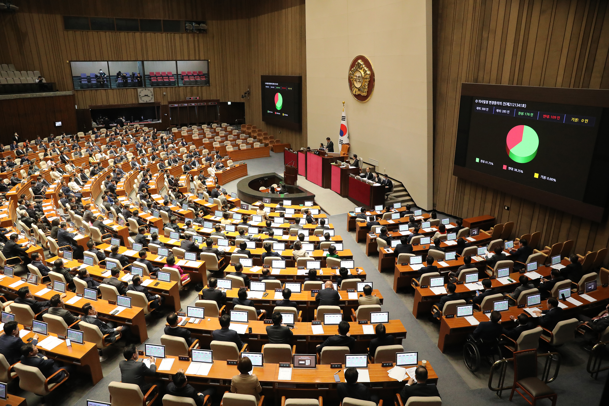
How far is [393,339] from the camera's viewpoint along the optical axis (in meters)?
6.23

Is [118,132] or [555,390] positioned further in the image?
[118,132]

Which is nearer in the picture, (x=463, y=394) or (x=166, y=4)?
(x=463, y=394)

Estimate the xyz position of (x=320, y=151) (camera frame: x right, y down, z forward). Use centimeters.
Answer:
(70, -227, 1764)

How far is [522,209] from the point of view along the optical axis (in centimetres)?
1149

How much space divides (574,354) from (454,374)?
2.27m

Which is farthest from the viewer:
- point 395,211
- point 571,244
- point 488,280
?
point 395,211

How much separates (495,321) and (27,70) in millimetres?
28930

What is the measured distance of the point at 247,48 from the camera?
2919 centimetres

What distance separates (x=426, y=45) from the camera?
13391 millimetres

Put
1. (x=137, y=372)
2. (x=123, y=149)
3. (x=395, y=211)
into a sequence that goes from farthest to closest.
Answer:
(x=123, y=149) → (x=395, y=211) → (x=137, y=372)

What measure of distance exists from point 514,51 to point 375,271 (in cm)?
724

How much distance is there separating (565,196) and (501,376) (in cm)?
597

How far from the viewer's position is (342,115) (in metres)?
18.6

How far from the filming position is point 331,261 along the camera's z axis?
9.14 meters

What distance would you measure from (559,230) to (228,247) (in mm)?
8706

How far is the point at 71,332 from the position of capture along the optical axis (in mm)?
6309

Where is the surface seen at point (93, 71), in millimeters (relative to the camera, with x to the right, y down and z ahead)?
(-14969, -9383, 28359)

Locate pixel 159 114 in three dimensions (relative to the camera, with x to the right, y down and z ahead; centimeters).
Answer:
(-1063, -651, 2930)

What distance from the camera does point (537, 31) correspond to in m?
10.4

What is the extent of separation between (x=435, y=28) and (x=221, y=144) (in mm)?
14586

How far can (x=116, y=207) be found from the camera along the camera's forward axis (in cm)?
1279

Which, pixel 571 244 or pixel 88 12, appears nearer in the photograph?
pixel 571 244
